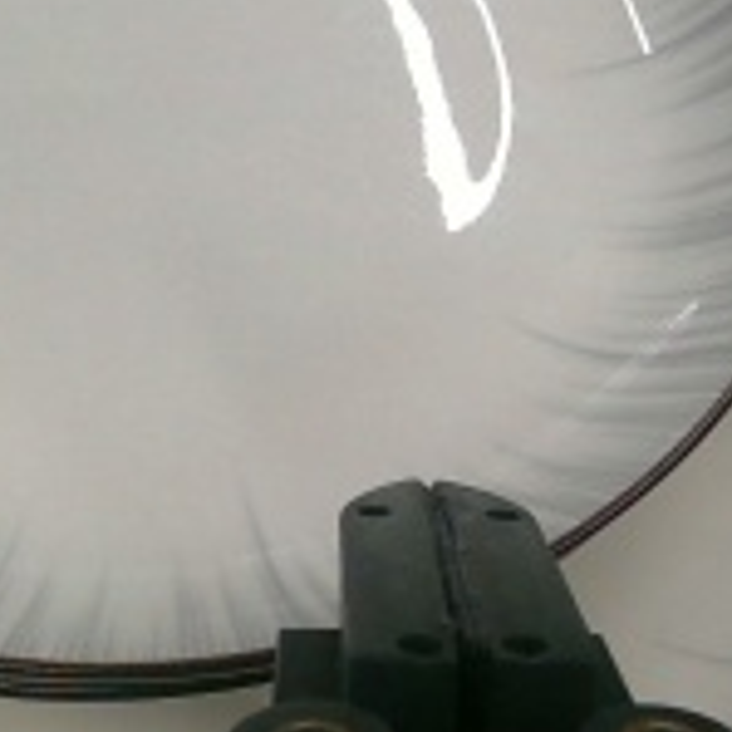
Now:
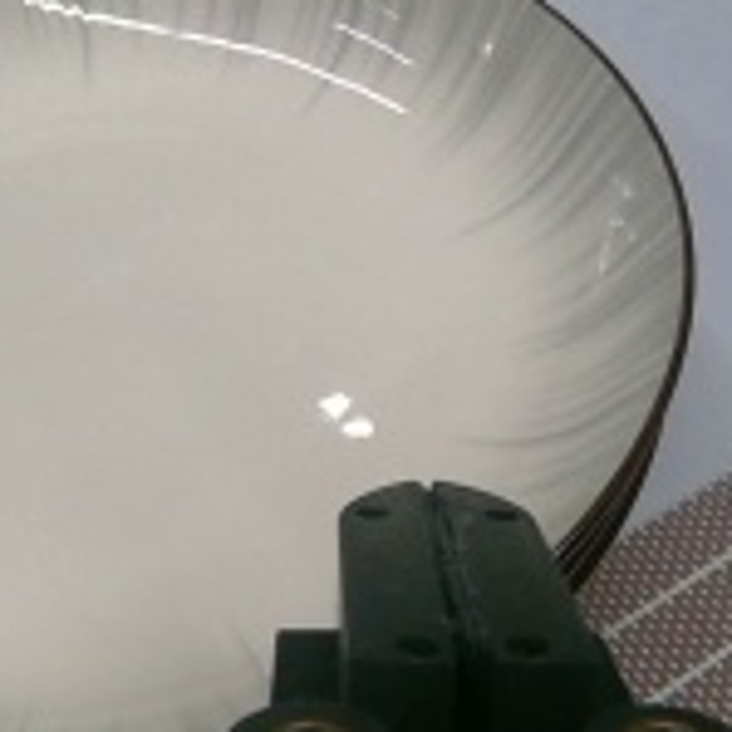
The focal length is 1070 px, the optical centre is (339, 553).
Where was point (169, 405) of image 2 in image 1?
[311, 476]
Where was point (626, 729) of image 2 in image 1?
on the gripper
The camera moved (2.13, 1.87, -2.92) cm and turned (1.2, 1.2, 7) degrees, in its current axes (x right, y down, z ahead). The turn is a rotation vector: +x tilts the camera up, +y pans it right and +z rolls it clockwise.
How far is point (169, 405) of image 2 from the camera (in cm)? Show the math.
Match in image 1: (311, 476)
Lens distortion: small
Corrected for the turn = (311, 476) rotated by (-1.2, -1.2, -7) degrees = (281, 504)
Shift in x = 281 − 169 = 112 px
Pixels from centre = 281 − 339 = -58 px
Depth = (focal length × move right − pixels from centre × move ahead) ÷ shift = (1070 × 2.13 − (-58) × (-2.92)) ÷ 112 = (2279.1 − 169.36) ÷ 112 = 2109.74 ÷ 112 = 18.8 cm
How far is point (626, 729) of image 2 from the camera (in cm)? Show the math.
Match in image 1: it moves with the camera, so can't triangulate
Depth ≈ 7.3 cm
